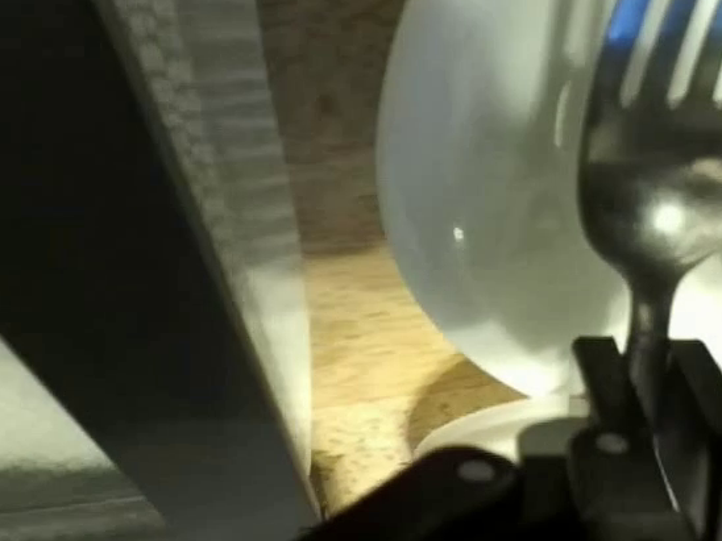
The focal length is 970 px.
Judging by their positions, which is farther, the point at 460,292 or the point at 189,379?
the point at 460,292

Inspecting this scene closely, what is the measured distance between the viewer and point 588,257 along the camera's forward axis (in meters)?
0.174

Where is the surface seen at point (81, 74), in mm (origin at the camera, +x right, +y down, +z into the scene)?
(-24, -17, 86)

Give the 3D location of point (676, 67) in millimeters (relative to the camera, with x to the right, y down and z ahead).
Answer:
(45, -29, 133)

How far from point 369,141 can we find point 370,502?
75 millimetres

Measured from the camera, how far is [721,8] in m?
0.128

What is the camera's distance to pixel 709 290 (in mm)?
189

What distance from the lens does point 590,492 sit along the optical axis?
0.112m

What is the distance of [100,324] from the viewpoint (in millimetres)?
122

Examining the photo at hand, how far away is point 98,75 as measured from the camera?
0.283 ft

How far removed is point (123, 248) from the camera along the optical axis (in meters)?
0.109

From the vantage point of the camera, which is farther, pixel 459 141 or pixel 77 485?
pixel 77 485

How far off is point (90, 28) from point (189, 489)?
11.3 cm

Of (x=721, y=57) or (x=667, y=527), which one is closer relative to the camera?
(x=667, y=527)

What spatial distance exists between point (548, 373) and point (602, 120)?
0.069 metres

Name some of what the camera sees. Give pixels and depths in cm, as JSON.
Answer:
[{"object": "white plate", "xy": [464, 137], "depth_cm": 14.8}, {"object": "silver fork", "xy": [667, 182], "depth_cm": 14.1}]

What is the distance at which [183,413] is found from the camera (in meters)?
0.148

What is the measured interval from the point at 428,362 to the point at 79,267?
0.399ft
